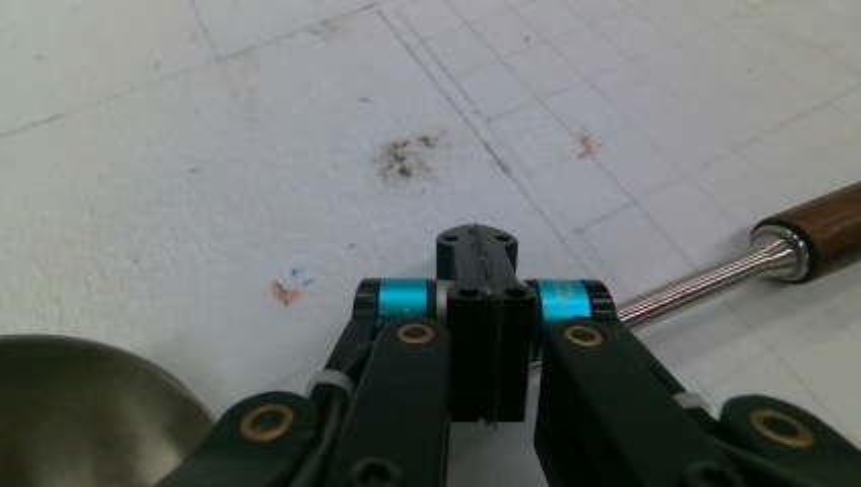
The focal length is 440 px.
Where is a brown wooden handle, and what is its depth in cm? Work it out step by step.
Location: (823, 220)
Edges: (808, 203), (835, 271)
Size in pixels = sqrt((835 - 808)^2 + (271 - 203)^2) = 73 px
Actual size: about 1.8 cm
Depth = focal length * actual size / size in pixels = 440 * 1.8 / 73 = 10.8 cm
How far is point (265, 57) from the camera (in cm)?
16.4
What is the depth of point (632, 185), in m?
0.128
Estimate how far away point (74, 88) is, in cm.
16.0
